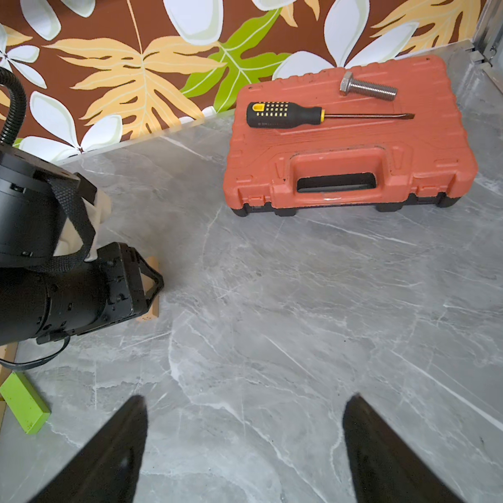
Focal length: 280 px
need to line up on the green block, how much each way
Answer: 242 millimetres left and 208 millimetres down to line up with the green block.
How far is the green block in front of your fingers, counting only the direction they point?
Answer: 146 millimetres.
